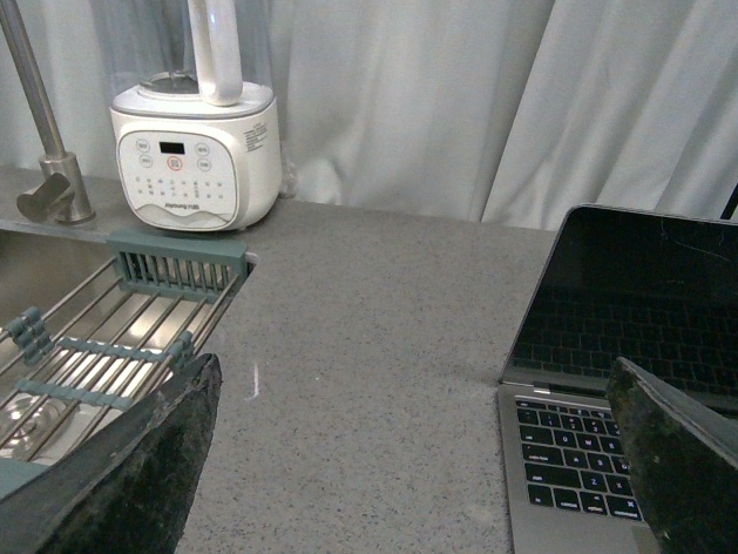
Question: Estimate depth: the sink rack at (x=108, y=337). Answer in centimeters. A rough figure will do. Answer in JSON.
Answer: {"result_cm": 59}

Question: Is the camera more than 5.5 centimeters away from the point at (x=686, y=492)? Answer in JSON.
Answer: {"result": true}

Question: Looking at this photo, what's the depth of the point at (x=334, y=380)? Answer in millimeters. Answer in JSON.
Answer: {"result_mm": 438}

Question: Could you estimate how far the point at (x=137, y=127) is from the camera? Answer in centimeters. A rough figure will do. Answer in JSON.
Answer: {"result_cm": 56}

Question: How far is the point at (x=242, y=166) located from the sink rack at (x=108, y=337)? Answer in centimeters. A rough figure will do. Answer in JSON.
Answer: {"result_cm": 28}

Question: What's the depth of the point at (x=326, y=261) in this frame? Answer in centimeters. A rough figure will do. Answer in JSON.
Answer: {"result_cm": 62}

